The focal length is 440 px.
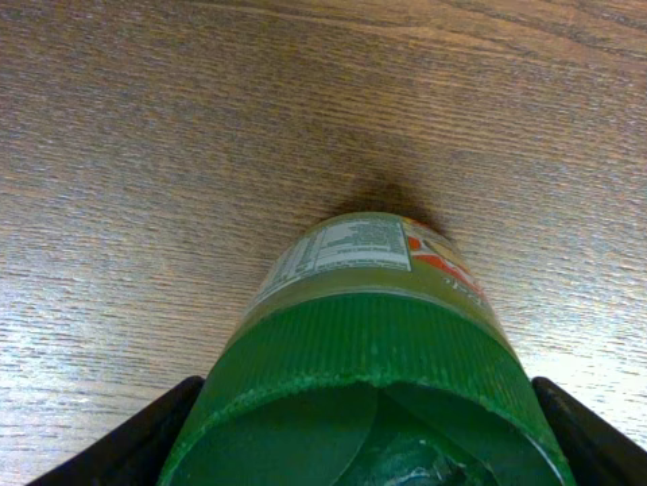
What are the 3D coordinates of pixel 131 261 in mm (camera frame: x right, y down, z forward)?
(-63, 6, 150)

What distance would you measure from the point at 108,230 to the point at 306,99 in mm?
77

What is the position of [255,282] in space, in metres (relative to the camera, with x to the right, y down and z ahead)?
(-0.022, 0.013, 0.147)

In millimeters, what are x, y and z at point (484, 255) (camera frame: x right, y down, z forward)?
(51, 4, 135)

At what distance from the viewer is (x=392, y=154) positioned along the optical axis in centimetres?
12.9

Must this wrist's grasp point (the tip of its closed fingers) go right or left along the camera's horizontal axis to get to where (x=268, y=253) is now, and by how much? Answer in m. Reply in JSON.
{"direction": "left", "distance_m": 0.025}

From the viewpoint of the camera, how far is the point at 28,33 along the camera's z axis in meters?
0.131

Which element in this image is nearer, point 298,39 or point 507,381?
point 507,381

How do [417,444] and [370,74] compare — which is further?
[370,74]

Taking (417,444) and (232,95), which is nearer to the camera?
(417,444)

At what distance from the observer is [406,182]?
0.430 ft

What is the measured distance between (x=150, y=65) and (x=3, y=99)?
0.154ft

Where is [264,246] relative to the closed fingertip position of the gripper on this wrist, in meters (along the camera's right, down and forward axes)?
(-0.027, -0.034, 0.048)

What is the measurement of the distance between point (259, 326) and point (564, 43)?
110mm

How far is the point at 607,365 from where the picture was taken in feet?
0.464

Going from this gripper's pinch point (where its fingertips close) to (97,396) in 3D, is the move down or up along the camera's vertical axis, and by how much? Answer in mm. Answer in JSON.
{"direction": "down", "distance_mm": 22}

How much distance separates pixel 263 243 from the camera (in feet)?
0.468

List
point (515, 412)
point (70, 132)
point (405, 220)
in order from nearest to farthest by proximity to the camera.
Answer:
point (515, 412) → point (405, 220) → point (70, 132)

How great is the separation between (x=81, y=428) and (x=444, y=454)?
15.4 centimetres

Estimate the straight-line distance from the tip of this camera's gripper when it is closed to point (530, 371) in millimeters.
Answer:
82

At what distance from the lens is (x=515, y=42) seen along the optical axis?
0.379 ft

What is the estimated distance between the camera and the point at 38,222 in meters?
0.149

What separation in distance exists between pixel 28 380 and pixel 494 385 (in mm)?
174

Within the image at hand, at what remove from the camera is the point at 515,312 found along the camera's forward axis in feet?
0.458

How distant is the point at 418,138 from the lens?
0.416ft

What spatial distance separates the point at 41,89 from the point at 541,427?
15.5cm

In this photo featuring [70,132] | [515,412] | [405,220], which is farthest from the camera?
[70,132]
